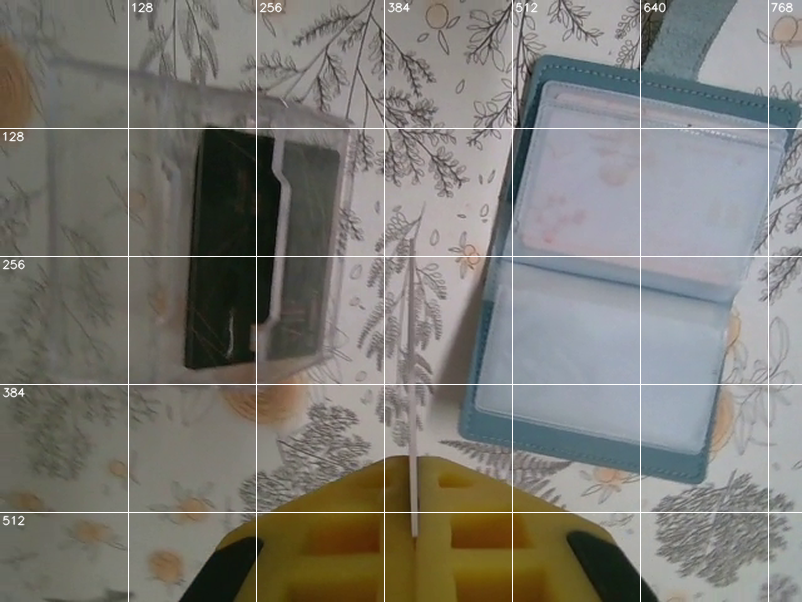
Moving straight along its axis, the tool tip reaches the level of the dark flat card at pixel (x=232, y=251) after 9.3 cm.
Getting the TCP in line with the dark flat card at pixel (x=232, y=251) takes 6.3 cm to the left and 1.3 cm up.
